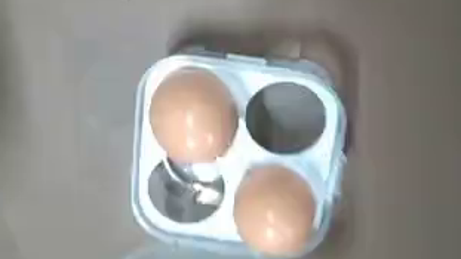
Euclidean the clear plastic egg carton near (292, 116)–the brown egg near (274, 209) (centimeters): 5.3
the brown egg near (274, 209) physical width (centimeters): 4.0
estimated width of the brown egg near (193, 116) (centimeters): 4.1
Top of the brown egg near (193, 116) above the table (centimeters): 5.9
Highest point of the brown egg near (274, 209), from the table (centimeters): 5.6
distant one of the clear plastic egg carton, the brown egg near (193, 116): clear plastic egg carton
